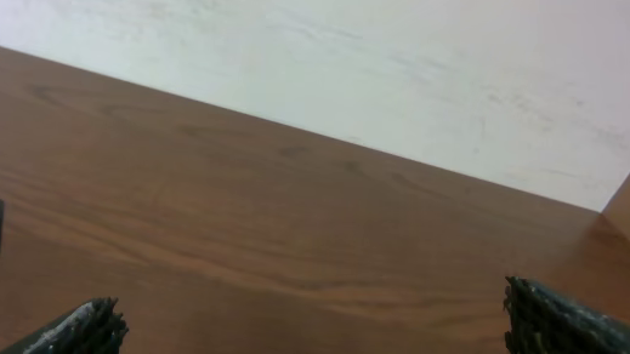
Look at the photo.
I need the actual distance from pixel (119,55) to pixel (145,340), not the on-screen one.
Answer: 461 mm
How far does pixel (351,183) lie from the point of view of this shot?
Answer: 514 mm from the camera.
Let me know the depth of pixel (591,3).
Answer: It's 537 mm away.
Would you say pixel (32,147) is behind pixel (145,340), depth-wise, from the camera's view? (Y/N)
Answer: Y
